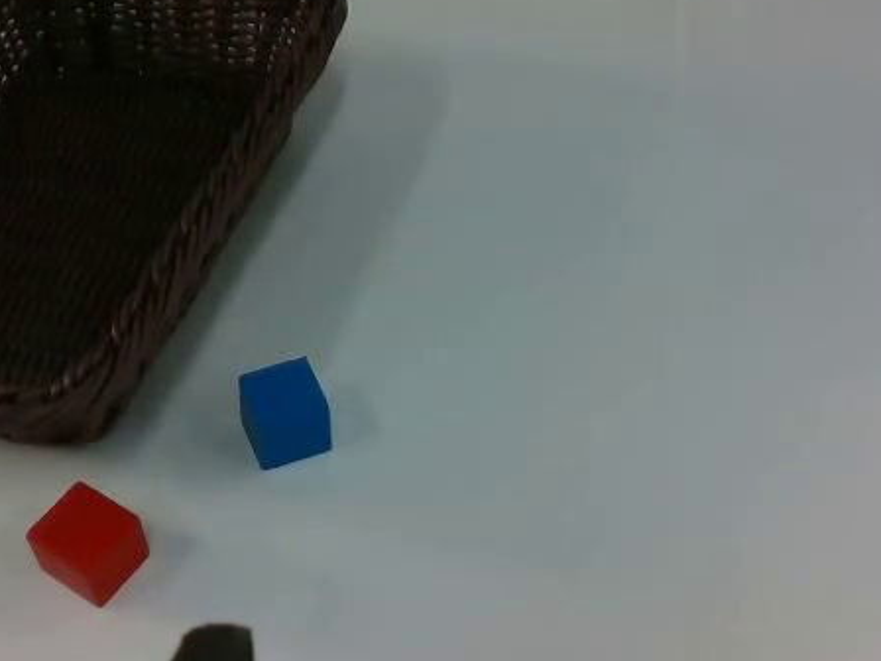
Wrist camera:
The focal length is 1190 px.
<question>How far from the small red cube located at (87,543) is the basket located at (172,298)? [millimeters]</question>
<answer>Close to 107 millimeters.</answer>
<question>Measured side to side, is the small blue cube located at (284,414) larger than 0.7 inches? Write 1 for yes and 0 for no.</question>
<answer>1</answer>
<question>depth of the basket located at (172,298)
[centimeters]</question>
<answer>Somewhere near 48.0 centimeters.</answer>
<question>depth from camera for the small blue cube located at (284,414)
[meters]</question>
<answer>0.462 meters, roughly.</answer>
